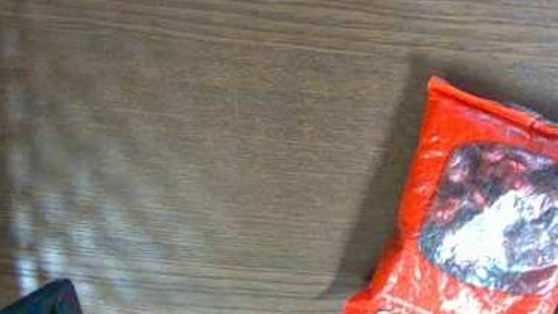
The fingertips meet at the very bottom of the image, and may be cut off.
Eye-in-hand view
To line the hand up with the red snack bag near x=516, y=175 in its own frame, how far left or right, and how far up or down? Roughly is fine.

right 10 centimetres, down 6 centimetres

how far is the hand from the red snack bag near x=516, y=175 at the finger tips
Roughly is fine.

18 centimetres

